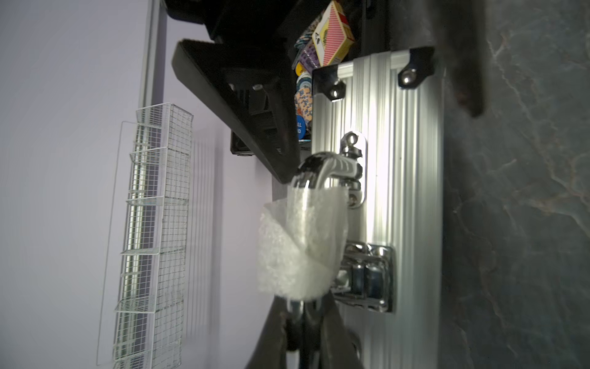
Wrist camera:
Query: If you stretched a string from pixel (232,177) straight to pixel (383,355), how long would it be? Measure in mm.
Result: approx. 662mm
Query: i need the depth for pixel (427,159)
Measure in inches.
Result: approx. 4.2in
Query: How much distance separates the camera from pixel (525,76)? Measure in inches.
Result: approx. 7.2in
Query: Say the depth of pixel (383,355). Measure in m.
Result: approx. 0.108m
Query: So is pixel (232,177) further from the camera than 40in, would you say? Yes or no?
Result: no
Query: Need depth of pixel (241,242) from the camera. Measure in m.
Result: approx. 0.685m
